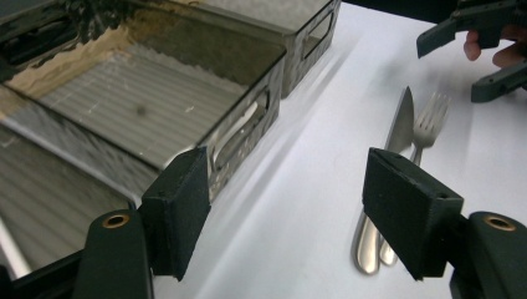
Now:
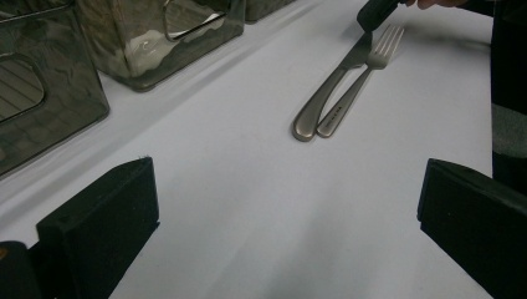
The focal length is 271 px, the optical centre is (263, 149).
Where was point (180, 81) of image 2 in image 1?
[227, 201]
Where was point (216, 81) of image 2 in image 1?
[263, 195]
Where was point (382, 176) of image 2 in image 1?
out of view
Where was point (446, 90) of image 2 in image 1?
[504, 169]
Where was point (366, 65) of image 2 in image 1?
[413, 145]
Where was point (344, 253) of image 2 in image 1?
out of view
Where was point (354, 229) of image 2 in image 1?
out of view
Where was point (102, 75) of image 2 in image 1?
hidden
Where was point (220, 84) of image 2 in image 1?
[268, 198]
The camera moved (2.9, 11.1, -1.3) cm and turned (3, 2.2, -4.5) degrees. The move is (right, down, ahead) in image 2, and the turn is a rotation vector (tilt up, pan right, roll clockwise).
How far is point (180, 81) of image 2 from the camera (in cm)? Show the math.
Same point in image 1: (227, 201)
Lens distortion: small
Corrected for the turn = (227, 201) rotated by (-3, -2.2, 4.5) degrees = (211, 213)
Disparity in y = 213 - 81 = 132 px
Pixels from centre = 213 - 149 = 64 px
Depth = (focal length * move down - pixels from centre * move ahead) / disparity = (271 * 11.1 - 64 * (-1.3)) / 132 = (3008.1 - (-83.2)) / 132 = 3091.3 / 132 = 23.4 cm
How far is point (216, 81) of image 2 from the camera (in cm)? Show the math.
Same point in image 1: (263, 195)
Lens distortion: small
Corrected for the turn = (263, 195) rotated by (-3, -2.2, 4.5) degrees = (248, 209)
Disparity in y = 209 - 81 = 128 px
Pixels from centre = 209 - 149 = 60 px
Depth = (focal length * move down - pixels from centre * move ahead) / disparity = (271 * 11.1 - 60 * (-1.3)) / 128 = (3008.1 - (-78)) / 128 = 3086.1 / 128 = 24.1 cm
